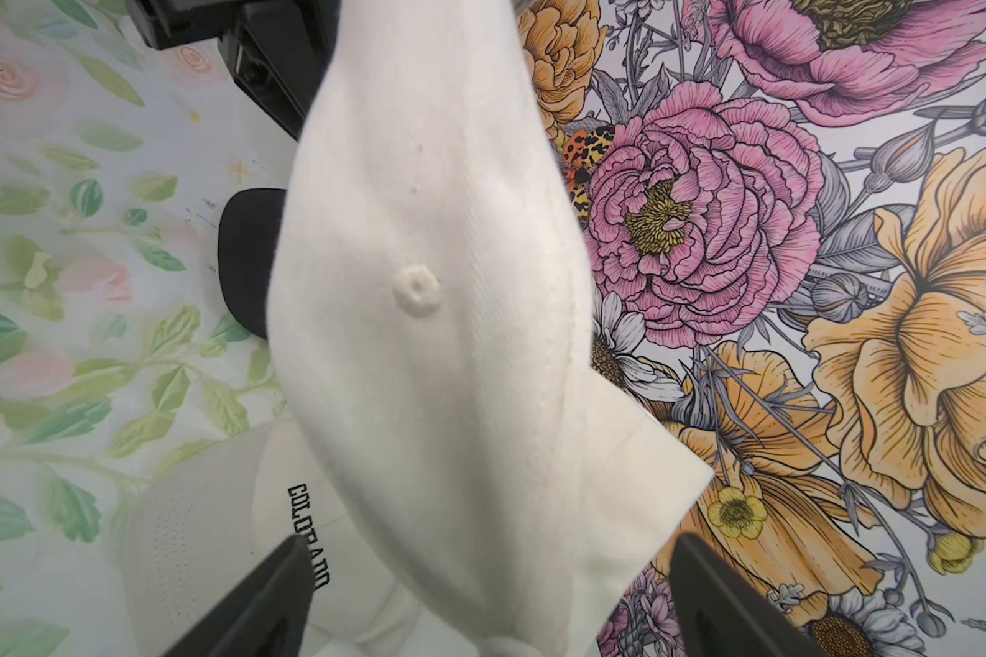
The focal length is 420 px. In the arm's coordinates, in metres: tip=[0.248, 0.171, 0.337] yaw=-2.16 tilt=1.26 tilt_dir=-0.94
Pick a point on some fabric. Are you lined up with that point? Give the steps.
Fabric: at (434, 263)
Where the gripper would land if it went straight down: (132, 608)
Error right in the picture: about -0.037 m, after correcting for the viewing angle (in raw pixels, the point is right of the landing spot)
Error up in the picture: about 0.046 m
Picture right, in the arm's axes = (cos(yaw), sin(yaw)) = (cos(-2.16), sin(-2.16)) = (-0.556, -0.831)
Picture up, in the arm's axes = (-sin(yaw), cos(yaw)) = (0.831, -0.556)
Move = error right * picture right + error up * picture up = -0.037 * (-0.556, -0.831) + 0.046 * (0.831, -0.556) = (0.059, 0.005) m
New position = tip + move = (0.248, 0.171) + (0.059, 0.005) = (0.307, 0.176) m
Length of the move = sqrt(0.059^2 + 0.005^2) = 0.059 m
Lined up (within 0.02 m)? 0.059 >= 0.02, so no
